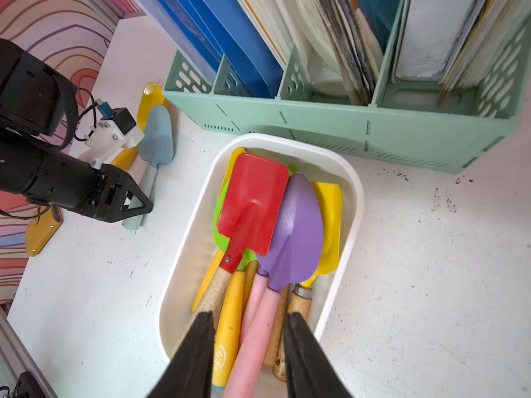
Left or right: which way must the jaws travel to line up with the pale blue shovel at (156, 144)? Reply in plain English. In the photo, the pale blue shovel at (156, 144) is found to the left of the gripper.
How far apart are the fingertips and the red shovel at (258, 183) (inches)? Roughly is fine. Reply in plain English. The gap between the jaw tips and the red shovel at (258, 183) is about 6 in.
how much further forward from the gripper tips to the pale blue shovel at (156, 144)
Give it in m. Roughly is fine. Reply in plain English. In the gripper's forward direction, the gap from the tips to the pale blue shovel at (156, 144) measures 0.32 m.
